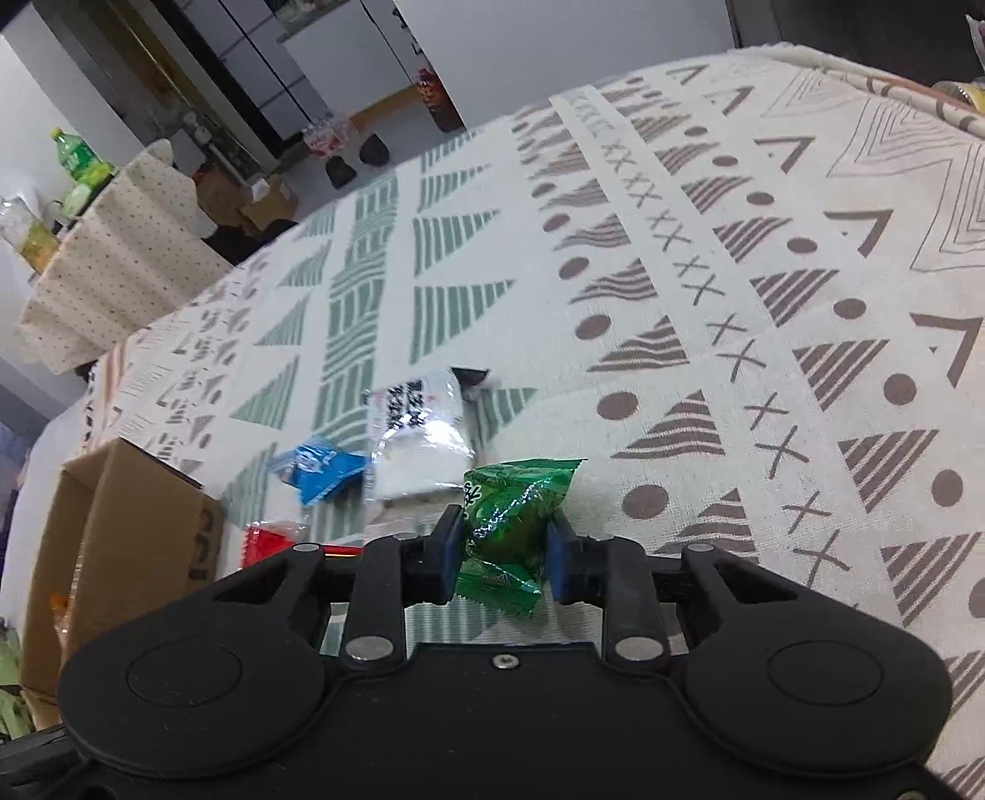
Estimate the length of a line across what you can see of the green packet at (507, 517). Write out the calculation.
True size ≈ 4.6 cm
Edges: (482, 604), (525, 460)
Size in pixels = √((525 - 482)² + (604 - 460)²) = 150 px
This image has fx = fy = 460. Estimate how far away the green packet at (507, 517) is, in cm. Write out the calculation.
Depth = focal length × true size / size in pixels = 460 × 4.6 / 150 = 14.1 cm
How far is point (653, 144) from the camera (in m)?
0.279
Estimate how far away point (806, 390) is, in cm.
16.0
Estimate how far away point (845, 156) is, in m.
0.195
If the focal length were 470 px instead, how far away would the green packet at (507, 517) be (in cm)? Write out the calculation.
Depth = focal length × true size / size in pixels = 470 × 4.6 / 150 = 14.4 cm
